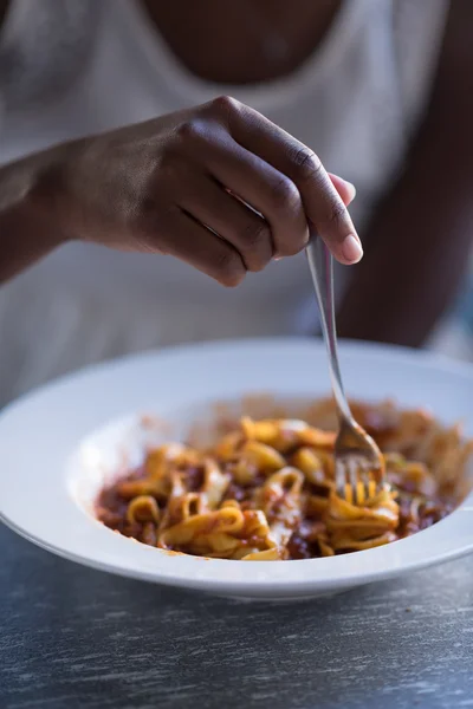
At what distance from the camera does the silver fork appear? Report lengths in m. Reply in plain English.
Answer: The depth is 0.641 m.
